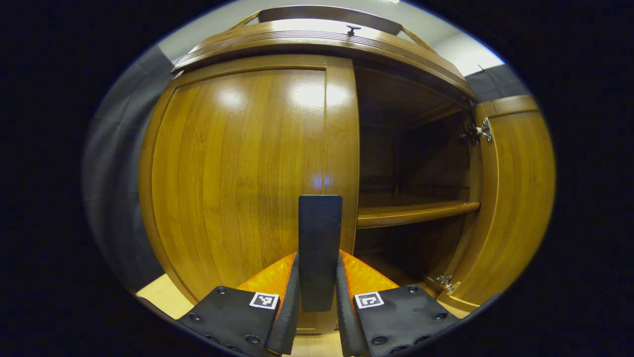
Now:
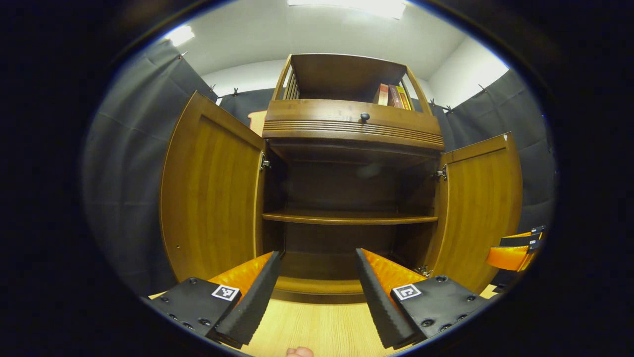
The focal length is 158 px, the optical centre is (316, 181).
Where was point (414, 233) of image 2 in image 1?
[433, 227]
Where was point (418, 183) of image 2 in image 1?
[433, 149]
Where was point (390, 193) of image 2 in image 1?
[385, 167]
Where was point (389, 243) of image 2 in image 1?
[384, 237]
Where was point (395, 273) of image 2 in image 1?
on the gripper
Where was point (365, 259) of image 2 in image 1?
on the gripper
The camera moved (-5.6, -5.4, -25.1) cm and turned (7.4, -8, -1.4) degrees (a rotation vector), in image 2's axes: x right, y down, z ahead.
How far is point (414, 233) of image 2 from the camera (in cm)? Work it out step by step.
Match in image 1: (433, 227)
Lens distortion: too large to triangulate
Depth ≈ 51.0 cm
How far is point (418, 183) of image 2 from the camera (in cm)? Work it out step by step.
Match in image 1: (433, 149)
Lens distortion: too large to triangulate
Depth ≈ 53.3 cm
